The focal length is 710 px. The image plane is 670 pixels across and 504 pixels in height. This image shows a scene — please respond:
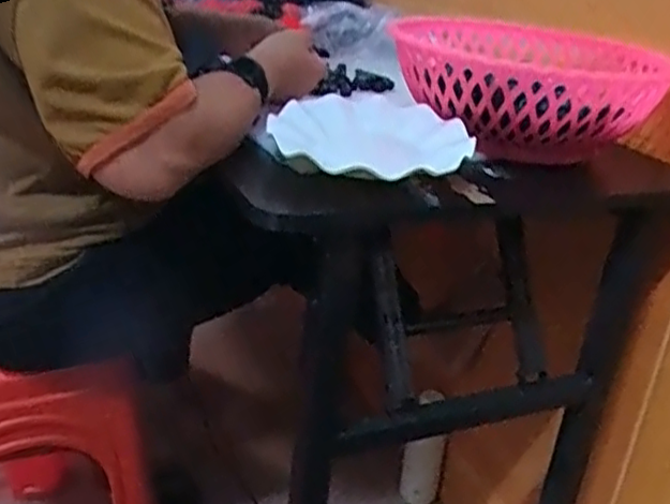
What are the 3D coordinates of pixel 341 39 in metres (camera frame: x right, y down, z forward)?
(0.011, -0.346, 1.155)

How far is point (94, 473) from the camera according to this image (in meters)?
1.185

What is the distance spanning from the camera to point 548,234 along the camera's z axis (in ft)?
2.539

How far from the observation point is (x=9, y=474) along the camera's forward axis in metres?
1.263

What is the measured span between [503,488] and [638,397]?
37.2 cm

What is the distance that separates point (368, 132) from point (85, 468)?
31.52 inches

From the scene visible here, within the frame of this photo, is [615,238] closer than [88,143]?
No

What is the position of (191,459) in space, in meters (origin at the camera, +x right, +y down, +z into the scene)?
(-0.251, 0.363, 1.249)

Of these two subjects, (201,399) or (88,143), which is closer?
(88,143)

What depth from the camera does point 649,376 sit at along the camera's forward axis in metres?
0.834

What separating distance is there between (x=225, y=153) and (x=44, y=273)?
0.242 metres

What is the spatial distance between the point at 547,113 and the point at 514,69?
55 mm

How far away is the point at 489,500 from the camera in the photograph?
1187mm

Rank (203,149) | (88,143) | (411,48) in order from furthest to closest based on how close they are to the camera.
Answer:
(411,48)
(203,149)
(88,143)

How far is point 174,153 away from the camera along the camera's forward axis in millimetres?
599

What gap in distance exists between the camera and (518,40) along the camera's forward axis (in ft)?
2.944

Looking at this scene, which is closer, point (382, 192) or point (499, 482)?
point (382, 192)

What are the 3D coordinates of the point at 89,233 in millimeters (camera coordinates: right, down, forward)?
(-253, -19, 735)

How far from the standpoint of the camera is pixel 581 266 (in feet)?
2.598

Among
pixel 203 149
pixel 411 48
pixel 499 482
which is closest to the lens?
pixel 203 149

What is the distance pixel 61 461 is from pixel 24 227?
711 millimetres

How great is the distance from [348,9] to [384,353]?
2.138 feet

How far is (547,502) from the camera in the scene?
0.913 m
